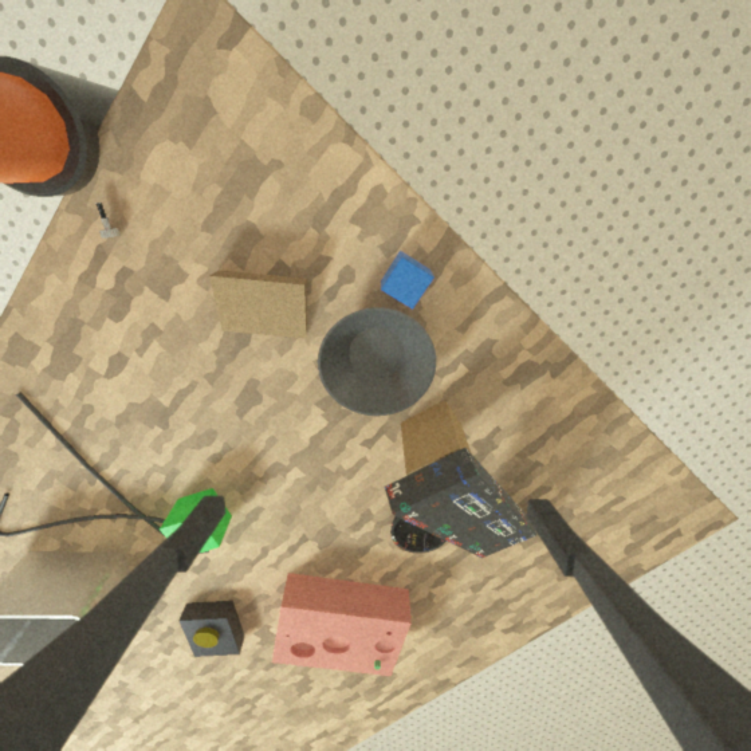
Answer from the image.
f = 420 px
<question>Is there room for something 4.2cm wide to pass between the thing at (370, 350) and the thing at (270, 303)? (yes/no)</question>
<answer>no</answer>
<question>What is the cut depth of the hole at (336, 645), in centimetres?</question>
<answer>about 0.7cm</answer>
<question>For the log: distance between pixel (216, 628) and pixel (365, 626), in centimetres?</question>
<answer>about 19.9cm</answer>
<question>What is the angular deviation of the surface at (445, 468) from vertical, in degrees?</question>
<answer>about 28°</answer>
